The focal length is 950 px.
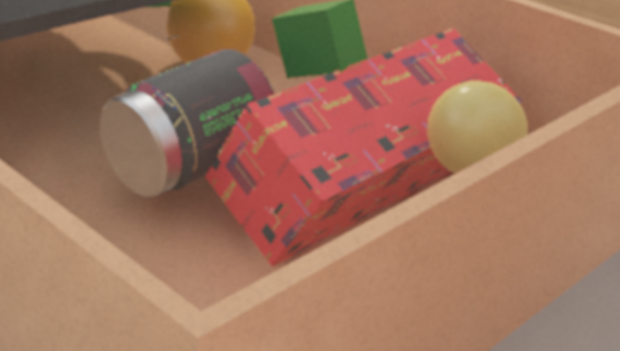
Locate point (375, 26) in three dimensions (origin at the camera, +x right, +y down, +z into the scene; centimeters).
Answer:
(5.2, -11.7, 74.1)

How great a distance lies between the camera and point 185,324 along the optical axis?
12.94 inches

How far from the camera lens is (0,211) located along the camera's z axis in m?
0.404

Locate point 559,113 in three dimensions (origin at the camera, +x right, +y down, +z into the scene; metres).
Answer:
(0.169, -0.043, 0.655)

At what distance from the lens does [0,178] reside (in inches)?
15.69

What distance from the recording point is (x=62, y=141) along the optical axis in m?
0.668

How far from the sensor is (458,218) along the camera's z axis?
0.431m

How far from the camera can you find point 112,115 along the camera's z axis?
557mm

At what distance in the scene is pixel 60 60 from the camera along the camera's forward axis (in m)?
0.787

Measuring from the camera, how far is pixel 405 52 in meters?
0.618

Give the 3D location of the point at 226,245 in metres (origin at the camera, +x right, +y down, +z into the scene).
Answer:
(-0.050, 0.042, 0.575)

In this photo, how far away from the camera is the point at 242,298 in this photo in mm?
344
